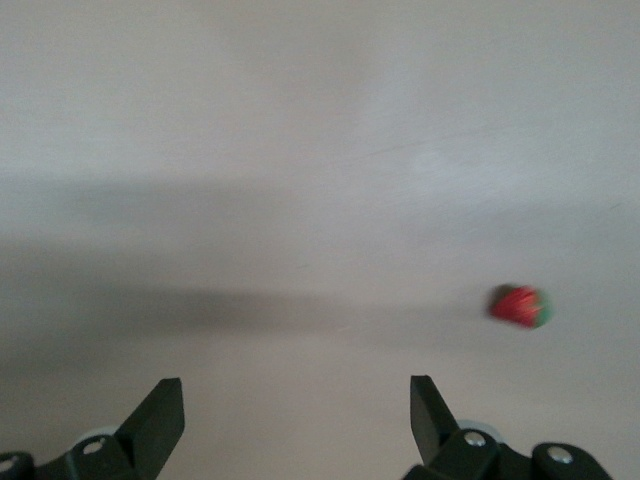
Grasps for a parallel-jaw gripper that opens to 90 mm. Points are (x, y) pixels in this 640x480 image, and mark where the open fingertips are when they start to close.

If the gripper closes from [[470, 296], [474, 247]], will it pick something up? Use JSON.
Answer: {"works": false, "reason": "misses"}

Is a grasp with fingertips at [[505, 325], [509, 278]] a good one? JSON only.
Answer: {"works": true}

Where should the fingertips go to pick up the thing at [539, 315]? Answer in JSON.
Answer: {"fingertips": [[495, 332], [531, 273]]}

